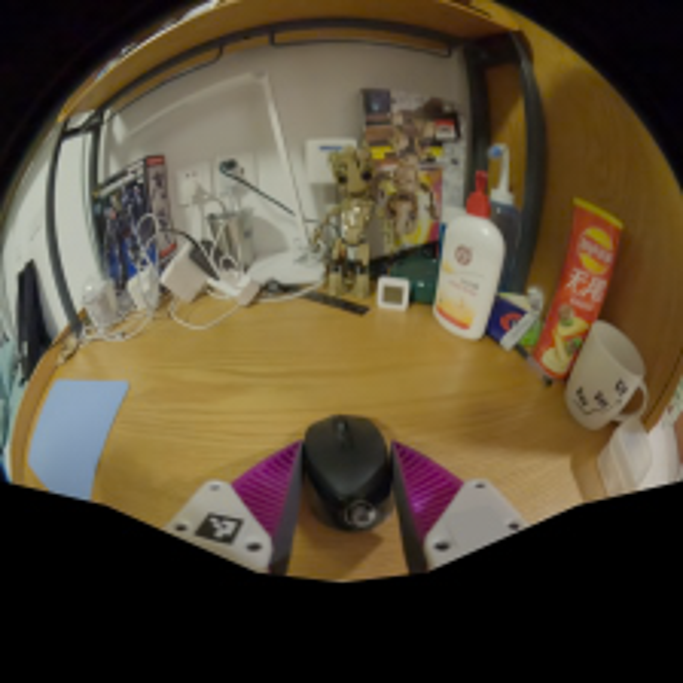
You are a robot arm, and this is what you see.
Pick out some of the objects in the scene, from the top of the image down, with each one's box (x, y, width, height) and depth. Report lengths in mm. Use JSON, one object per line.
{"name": "blue pump bottle", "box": [488, 143, 36, 150], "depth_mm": 322}
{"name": "gold robot figurine", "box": [314, 146, 61, 153], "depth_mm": 345}
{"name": "white lotion pump bottle", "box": [433, 171, 73, 167], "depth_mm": 252}
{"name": "white power adapter", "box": [162, 244, 45, 58], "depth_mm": 395}
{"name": "white power adapter", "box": [128, 268, 31, 43], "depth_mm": 393}
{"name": "white power adapter", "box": [207, 271, 55, 34], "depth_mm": 382}
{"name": "small white square clock", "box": [378, 277, 31, 34], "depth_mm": 366}
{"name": "blue toothpaste box", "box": [485, 296, 42, 49], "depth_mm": 310}

